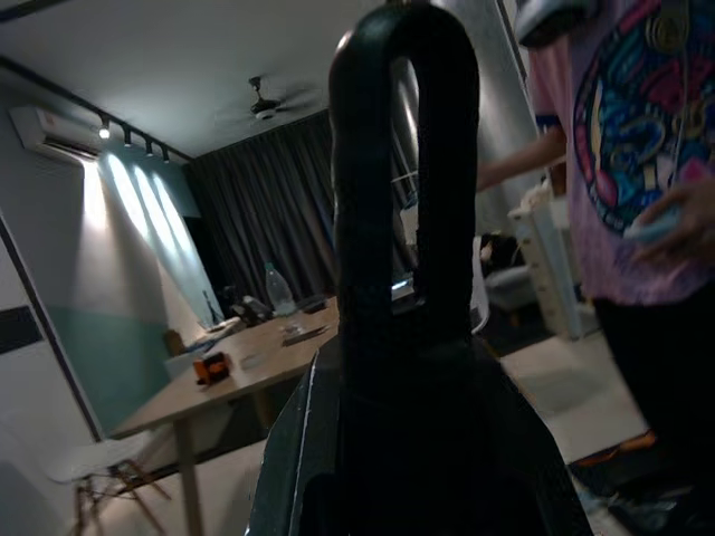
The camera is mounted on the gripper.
Estimate how far from the lens the person seen at (626, 168) is. (Unit: mm)
=> 658 mm.
Is the spot at pixel (622, 58) farther from the camera than the spot at pixel (641, 514)? Yes or no?
=> No.
By how much does the camera's distance to the spot at pixel (651, 511) exceed its distance to the spot at pixel (607, 279) (mm)?
=> 378 mm.
